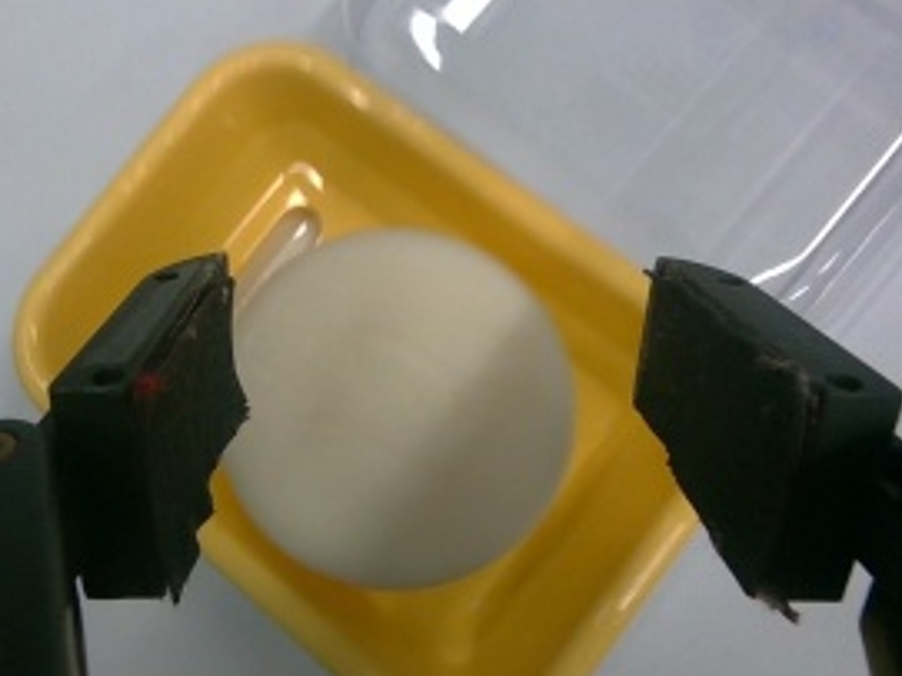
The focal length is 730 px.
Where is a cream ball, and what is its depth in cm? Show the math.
Position in the image: (401, 451)
Opposite edges: (388, 589), (415, 230)
Apparent span = √((415 - 388)² + (589 - 230)²) = 360 px
Physical span ≈ 6.4 cm
Depth = focal length × physical span / apparent span = 730 × 6.4 / 360 = 13.0 cm
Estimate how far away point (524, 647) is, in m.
0.142
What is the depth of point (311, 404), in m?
0.129
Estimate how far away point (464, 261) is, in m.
0.136
